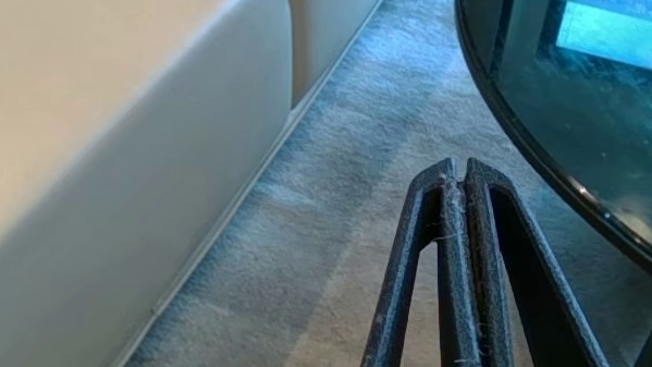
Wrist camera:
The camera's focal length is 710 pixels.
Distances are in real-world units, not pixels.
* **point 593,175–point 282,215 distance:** 65.7 cm
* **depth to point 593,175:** 54.8 cm
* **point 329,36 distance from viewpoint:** 110.0 cm
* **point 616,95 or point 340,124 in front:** point 616,95
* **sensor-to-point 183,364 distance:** 94.3 cm
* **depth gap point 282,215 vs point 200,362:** 19.5 cm
